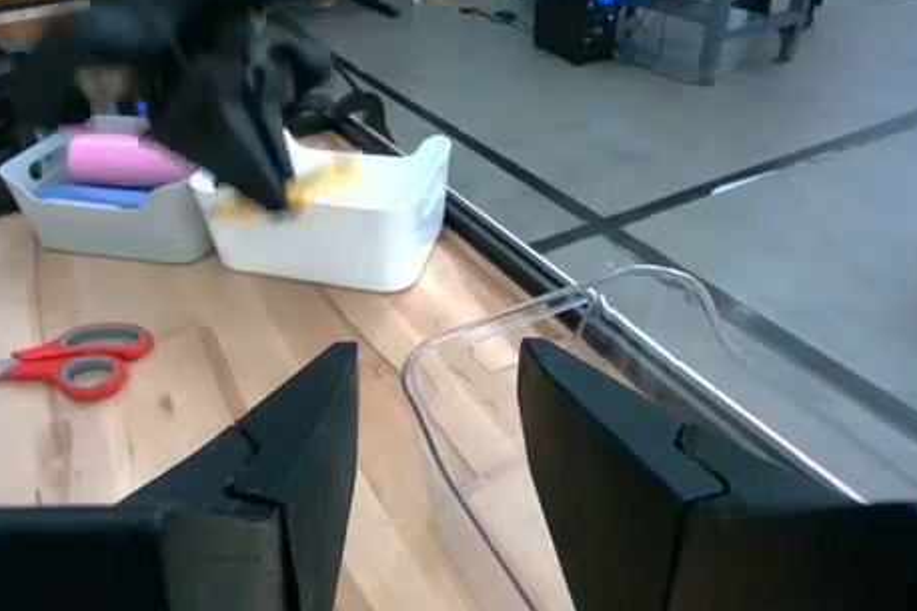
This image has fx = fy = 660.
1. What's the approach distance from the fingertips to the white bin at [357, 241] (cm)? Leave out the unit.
38.0
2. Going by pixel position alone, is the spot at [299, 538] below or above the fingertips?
below
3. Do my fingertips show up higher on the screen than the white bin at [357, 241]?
no
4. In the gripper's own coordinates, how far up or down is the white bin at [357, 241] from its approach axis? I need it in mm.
down by 101
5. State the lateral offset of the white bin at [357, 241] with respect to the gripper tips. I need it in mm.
left by 38
